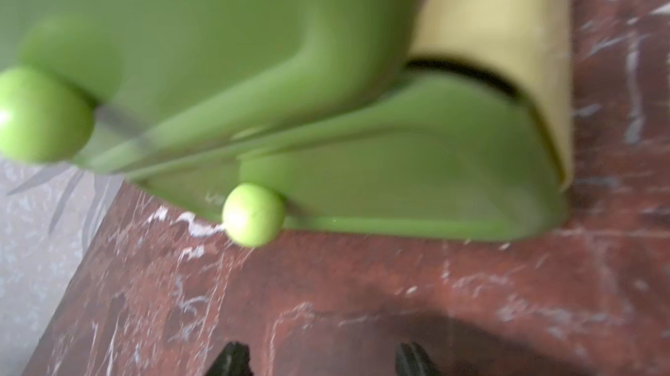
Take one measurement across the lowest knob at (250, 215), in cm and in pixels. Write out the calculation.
Physical span ≈ 2.3 cm
Edge pixels: (222, 210), (283, 222)
Span in the image = sqrt((283 - 222)^2 + (222 - 210)^2) = 62 px
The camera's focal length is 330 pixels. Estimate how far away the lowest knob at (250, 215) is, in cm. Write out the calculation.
Distance = focal length * physical span / span in the image = 330 * 2.3 / 62 = 12.2 cm
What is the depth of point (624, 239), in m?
0.085
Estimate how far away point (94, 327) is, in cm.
31.5
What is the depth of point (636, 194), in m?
0.088
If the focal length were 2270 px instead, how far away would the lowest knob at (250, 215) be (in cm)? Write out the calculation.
Distance = focal length * physical span / span in the image = 2270 * 2.3 / 62 = 84.2 cm
